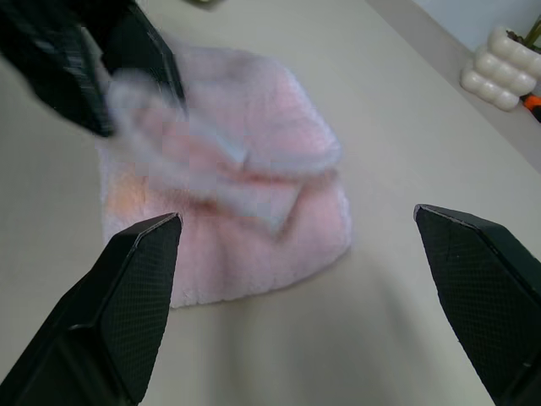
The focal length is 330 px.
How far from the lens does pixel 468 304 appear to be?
0.250ft

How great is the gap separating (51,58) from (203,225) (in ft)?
0.333

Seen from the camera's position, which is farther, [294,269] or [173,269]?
[294,269]

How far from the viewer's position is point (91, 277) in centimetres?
6.5

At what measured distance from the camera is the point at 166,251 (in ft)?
0.291

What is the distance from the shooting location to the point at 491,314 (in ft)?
0.225

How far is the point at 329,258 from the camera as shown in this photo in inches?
7.40

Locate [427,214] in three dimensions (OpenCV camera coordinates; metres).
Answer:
(0.045, 0.003, 0.093)

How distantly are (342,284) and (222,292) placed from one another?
6.7 cm

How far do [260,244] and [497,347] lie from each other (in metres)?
0.121

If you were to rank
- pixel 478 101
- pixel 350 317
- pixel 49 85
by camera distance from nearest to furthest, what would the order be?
pixel 49 85 → pixel 350 317 → pixel 478 101

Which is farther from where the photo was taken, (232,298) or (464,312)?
(232,298)

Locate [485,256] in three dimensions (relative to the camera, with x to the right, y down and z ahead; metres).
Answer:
(0.047, 0.012, 0.070)

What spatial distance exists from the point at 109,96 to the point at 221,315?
10.4 centimetres

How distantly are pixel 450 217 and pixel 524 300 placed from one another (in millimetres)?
27

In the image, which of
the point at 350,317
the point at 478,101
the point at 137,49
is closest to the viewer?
the point at 137,49

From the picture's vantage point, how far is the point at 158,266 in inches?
3.22

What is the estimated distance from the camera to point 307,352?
15.5cm

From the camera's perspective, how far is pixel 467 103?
458 millimetres

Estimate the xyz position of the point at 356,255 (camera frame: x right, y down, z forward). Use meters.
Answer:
(0.053, 0.031, 0.197)

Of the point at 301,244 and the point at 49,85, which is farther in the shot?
the point at 301,244

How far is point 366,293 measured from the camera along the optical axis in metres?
0.183

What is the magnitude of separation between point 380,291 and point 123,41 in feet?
0.573
